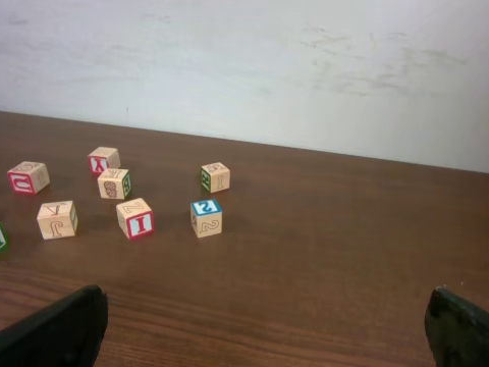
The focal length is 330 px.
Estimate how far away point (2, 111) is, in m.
0.68
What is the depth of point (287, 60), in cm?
56.5
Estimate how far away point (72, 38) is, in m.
0.59
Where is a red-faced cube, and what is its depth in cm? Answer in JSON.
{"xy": [136, 215], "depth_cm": 36.1}
